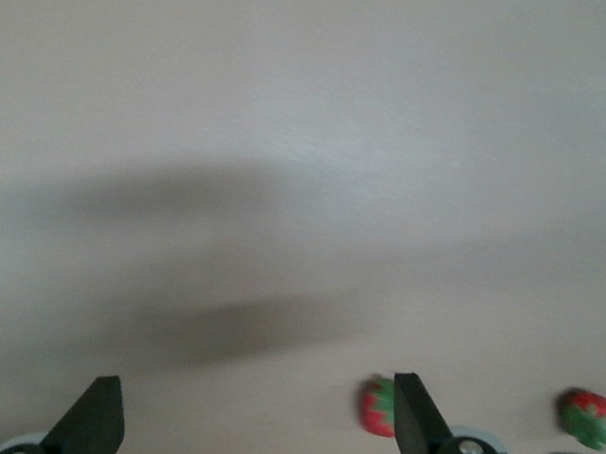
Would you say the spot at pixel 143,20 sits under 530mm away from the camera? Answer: Yes.
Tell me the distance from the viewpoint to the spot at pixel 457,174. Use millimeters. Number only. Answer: 290
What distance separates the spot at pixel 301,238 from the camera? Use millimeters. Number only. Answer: 284
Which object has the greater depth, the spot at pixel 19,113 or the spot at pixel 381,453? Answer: spot at pixel 381,453
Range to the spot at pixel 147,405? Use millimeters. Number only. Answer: 285
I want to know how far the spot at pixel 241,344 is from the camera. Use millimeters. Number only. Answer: 287
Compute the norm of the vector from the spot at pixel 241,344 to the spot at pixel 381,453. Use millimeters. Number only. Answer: 117
